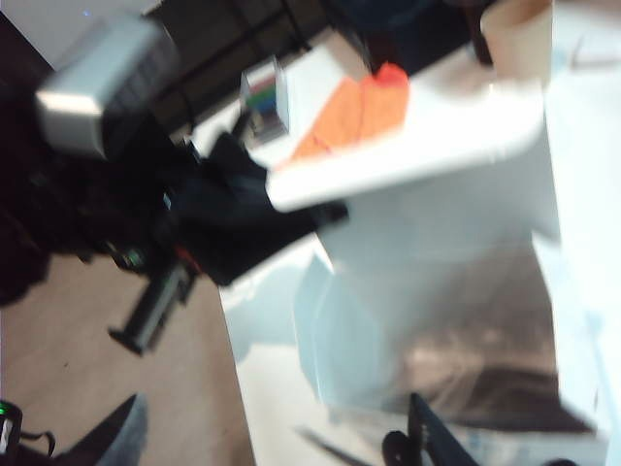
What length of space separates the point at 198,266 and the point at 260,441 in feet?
0.795

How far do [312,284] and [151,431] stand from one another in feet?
4.699

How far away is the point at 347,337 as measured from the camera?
0.887ft

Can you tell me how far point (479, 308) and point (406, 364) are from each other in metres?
0.094

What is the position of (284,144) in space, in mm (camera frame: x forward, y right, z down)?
(711, -51, -141)

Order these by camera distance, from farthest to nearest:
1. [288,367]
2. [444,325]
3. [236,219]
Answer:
[288,367]
[444,325]
[236,219]

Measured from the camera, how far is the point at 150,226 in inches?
9.03

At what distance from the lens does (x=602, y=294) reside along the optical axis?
35.7 cm

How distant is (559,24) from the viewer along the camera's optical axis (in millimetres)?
596

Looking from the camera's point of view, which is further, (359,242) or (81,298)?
(81,298)

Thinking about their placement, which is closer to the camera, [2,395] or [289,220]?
[289,220]

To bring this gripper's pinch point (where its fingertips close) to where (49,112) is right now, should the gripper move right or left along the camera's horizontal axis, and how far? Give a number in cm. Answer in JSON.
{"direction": "left", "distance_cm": 9.6}

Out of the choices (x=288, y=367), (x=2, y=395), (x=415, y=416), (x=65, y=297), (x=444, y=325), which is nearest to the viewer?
(x=415, y=416)

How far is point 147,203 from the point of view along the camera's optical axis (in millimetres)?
237

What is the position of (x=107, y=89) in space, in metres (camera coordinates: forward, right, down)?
(0.179, -0.084, -0.057)

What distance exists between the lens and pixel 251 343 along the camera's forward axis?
48.5 cm

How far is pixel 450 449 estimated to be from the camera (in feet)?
0.263

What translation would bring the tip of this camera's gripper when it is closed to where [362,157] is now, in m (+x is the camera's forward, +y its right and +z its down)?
(0.087, 0.028, -0.068)

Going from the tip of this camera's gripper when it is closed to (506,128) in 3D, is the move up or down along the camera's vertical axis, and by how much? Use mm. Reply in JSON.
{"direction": "up", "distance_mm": 72}

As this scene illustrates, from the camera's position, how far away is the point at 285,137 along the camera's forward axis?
724 millimetres

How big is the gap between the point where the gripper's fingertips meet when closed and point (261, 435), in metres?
0.352

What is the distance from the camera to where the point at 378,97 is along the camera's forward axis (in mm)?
657

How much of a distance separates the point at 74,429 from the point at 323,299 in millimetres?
1731

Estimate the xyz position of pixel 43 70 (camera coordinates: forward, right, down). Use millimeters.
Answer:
(178, -110, -65)

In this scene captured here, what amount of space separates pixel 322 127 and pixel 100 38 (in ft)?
1.617

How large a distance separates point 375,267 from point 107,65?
0.546 ft

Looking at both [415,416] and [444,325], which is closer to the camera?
[415,416]
